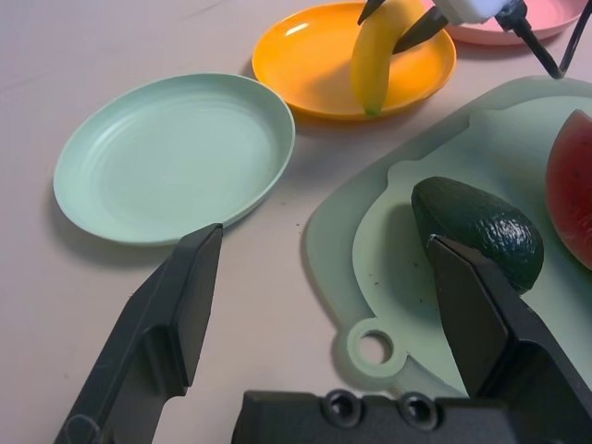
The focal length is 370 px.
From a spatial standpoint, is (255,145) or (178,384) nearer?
(178,384)

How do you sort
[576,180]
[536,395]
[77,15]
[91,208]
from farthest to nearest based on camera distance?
1. [77,15]
2. [91,208]
3. [576,180]
4. [536,395]

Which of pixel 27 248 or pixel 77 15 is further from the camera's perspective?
pixel 77 15

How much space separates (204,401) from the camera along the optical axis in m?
0.208

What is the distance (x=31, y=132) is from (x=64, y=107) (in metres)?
0.044

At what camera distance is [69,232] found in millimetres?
291

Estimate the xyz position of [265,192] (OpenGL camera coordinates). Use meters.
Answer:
(-0.021, 0.022, -0.269)

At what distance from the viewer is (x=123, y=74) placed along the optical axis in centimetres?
42.4

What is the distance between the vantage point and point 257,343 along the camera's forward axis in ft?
0.735

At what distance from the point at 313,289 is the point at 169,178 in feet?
0.522

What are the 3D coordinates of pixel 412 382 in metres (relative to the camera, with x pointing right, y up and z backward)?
(0.067, -0.090, -0.203)

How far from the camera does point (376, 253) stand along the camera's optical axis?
0.814 feet

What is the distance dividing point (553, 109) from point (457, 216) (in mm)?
207

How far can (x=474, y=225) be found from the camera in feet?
0.614

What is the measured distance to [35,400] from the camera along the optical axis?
0.709 ft

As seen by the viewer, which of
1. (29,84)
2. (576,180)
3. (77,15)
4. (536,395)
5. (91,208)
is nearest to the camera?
(536,395)

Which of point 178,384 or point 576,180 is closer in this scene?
point 178,384

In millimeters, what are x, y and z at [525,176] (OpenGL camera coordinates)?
(178, 36, -275)

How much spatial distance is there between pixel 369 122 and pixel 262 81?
117 millimetres

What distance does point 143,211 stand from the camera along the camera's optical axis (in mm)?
286

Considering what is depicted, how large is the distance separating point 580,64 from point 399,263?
0.299 m

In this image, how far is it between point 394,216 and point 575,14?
33.8cm

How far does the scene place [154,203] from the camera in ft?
0.958
